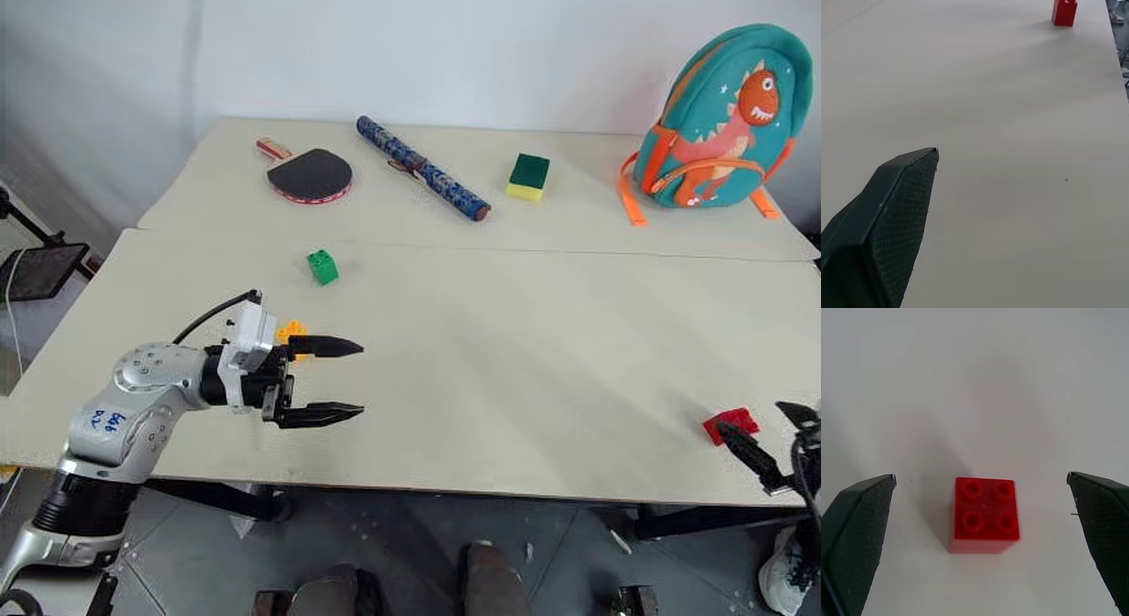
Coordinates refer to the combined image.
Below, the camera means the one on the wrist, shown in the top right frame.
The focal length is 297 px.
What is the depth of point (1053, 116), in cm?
27.5
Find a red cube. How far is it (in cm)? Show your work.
Pixel: (1064, 10)
Opposite edges: (1052, 8), (1075, 11)
Span in the image = sqrt((1075 - 1052)^2 + (11 - 8)^2) = 23 px
Real span: about 3.5 cm
Distance = focal length * real span / span in the image = 297 * 3.5 / 23 = 45.2 cm
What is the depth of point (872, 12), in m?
0.446
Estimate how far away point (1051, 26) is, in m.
0.451
